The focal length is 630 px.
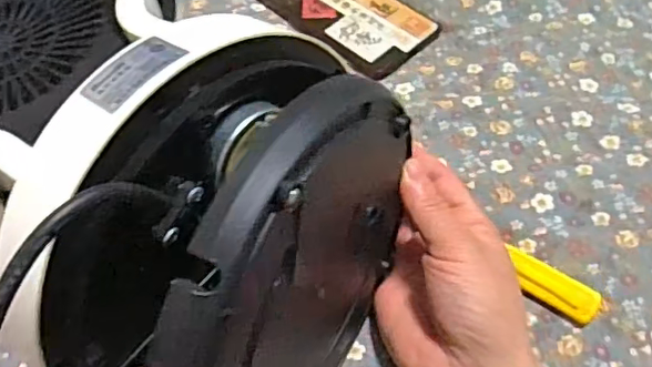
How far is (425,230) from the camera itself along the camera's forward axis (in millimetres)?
330

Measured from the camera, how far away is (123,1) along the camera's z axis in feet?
1.091

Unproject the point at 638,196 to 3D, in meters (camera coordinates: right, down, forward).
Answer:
(0.188, 0.007, 0.387)

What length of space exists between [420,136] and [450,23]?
12.7 cm

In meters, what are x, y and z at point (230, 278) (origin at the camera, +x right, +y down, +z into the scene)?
(-0.032, 0.031, 0.209)

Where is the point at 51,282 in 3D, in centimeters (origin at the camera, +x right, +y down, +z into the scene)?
(-10.1, 3.6, 22.9)

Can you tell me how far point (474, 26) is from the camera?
49.4cm

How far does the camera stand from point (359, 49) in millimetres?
490

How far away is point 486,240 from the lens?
333mm

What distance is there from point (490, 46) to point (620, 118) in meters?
0.108

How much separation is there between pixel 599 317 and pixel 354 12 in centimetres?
29.5

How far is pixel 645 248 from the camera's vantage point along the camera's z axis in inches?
14.79

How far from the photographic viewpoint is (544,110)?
16.67 inches

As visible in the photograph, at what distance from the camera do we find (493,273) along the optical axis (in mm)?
318

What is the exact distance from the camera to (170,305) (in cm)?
20.8

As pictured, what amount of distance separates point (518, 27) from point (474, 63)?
59 mm
